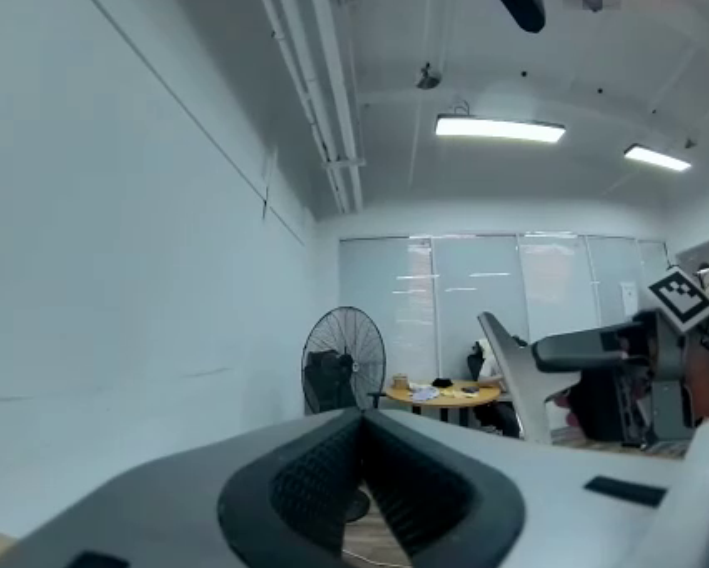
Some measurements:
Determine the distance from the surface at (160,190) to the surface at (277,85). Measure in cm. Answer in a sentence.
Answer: The vector from the surface at (160,190) to the surface at (277,85) has a length of 173.8 cm.
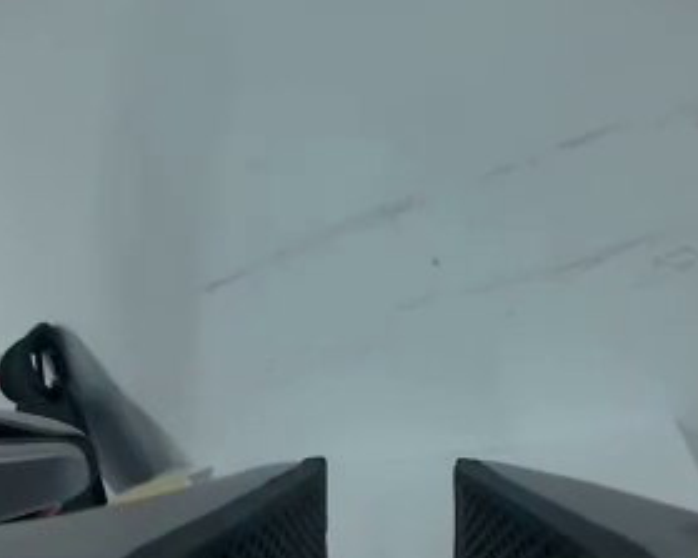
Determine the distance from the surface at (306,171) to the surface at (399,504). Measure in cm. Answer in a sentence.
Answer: The vector from the surface at (306,171) to the surface at (399,504) has a length of 41.6 cm.
